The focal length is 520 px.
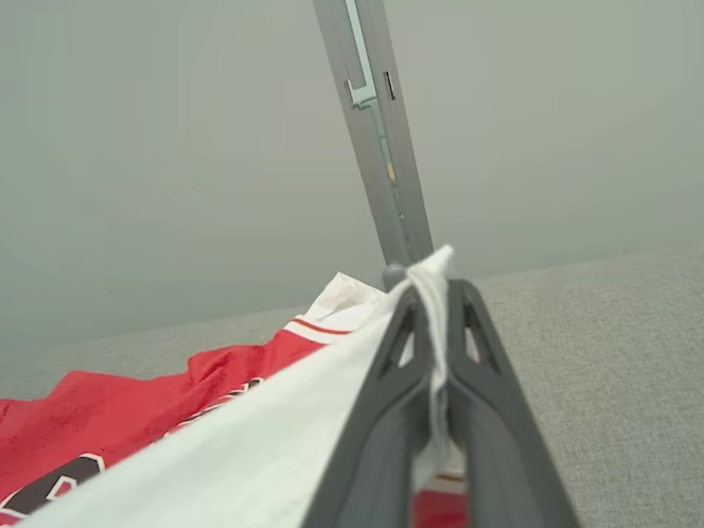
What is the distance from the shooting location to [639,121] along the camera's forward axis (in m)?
0.618

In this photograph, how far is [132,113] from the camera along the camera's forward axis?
0.699 m

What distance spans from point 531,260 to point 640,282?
1.238 feet

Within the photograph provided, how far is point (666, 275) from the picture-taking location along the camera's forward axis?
1.186ft

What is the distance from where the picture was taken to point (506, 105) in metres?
0.635

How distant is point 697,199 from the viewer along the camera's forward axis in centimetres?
65.4

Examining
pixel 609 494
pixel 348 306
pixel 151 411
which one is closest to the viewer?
pixel 609 494

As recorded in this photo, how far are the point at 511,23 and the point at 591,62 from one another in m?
0.108

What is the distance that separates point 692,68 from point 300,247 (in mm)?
560

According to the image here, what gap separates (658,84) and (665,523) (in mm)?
565

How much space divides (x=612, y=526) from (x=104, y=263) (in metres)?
0.769

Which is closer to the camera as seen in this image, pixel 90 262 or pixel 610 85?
pixel 610 85

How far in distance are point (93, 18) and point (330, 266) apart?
421 mm

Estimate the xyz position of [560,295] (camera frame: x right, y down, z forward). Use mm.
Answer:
(155, 24, 374)

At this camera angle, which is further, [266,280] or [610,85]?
[266,280]

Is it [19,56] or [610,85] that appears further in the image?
[19,56]

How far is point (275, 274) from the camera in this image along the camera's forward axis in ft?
2.576

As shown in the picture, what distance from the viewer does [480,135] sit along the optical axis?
0.657 meters

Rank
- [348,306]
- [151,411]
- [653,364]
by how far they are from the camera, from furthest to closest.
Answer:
[348,306]
[151,411]
[653,364]

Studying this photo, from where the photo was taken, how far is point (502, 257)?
740mm

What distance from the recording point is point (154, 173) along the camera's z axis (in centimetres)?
73.3

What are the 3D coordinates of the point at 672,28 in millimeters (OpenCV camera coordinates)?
(376, -279, 562)

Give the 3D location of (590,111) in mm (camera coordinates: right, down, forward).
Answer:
(298, -192, 621)
